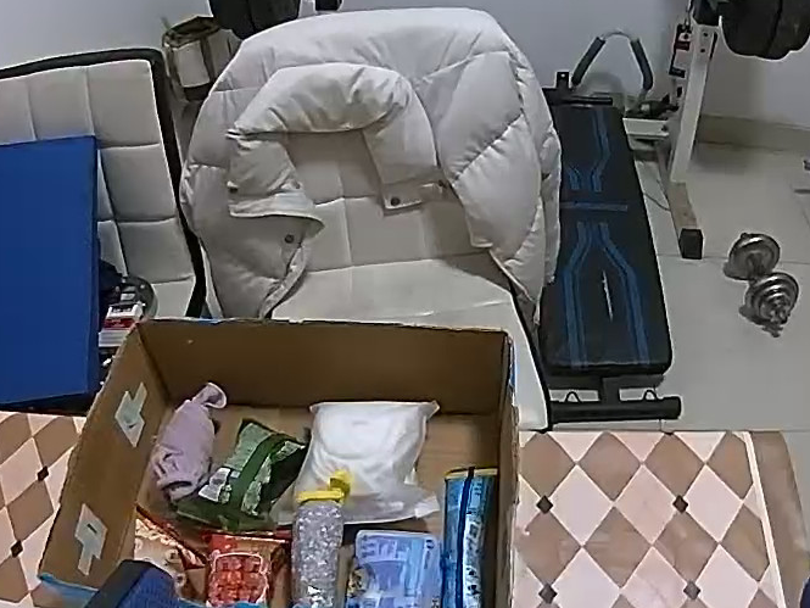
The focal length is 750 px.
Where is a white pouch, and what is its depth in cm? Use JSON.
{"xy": [372, 441], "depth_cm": 57.9}
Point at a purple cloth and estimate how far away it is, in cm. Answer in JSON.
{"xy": [183, 452], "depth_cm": 58.4}
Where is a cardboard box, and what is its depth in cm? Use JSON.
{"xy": [278, 369], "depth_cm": 63.3}
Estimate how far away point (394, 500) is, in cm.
56.5
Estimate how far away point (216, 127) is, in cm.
103.4
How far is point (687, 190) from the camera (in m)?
2.136
